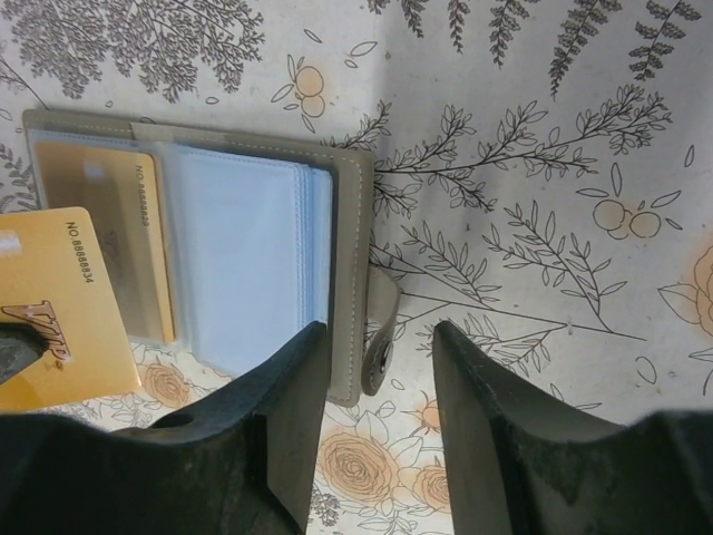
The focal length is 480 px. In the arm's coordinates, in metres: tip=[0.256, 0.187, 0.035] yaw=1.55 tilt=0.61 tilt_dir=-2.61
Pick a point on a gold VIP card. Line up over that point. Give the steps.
Gold VIP card: pixel (11, 266)
Where the gripper would land: (410, 293)
Offset right in the picture: about -0.130 m
Offset up in the picture: about 0.013 m
Picture right, in the arm's axes = (cos(yaw), sin(yaw)) = (cos(1.55), sin(1.55)) = (0.021, 1.000)
Picture up, in the arm's axes = (-sin(yaw), cos(yaw)) = (-1.000, 0.021)
Move = offset right * picture right + offset up * picture up = -0.130 * (0.021, 1.000) + 0.013 * (-1.000, 0.021) = (-0.016, -0.130) m
New position = tip + move = (0.256, 0.187) + (-0.016, -0.130) = (0.240, 0.057) m
Distance to move = sqrt((-0.016)^2 + (-0.130)^2) = 0.131 m
Lined up before moving (within 0.02 m)? 0.131 >= 0.02, so no
